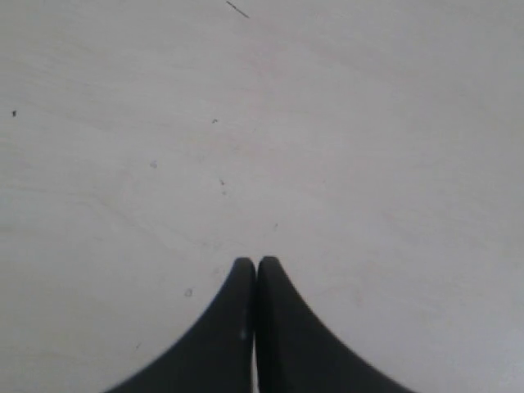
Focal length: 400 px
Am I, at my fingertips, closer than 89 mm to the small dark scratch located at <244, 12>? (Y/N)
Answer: N.
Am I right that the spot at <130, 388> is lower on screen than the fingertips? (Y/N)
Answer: Y.
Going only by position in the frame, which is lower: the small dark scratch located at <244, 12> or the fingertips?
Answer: The fingertips.
